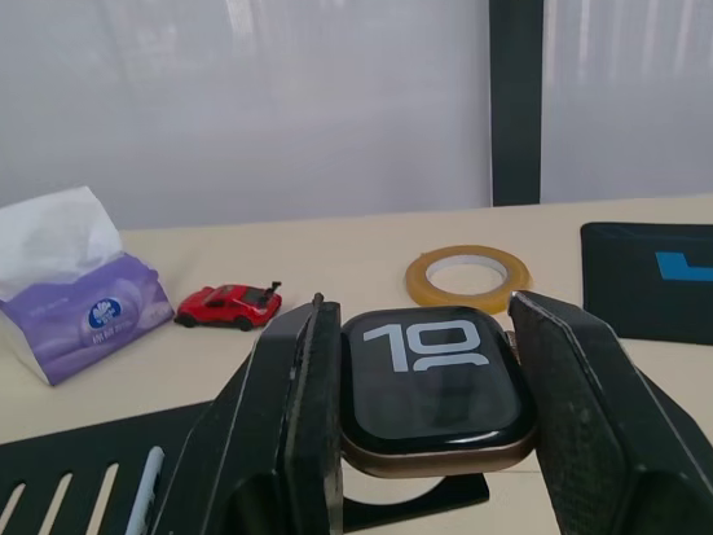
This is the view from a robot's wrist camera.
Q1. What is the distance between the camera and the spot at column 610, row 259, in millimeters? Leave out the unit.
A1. 486

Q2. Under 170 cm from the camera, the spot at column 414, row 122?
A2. yes

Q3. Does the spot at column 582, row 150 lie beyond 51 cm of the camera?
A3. yes

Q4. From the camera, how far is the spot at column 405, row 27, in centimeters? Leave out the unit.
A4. 70.9

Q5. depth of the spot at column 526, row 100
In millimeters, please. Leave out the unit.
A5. 719

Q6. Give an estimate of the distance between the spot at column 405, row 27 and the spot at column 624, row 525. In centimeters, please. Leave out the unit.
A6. 74.6

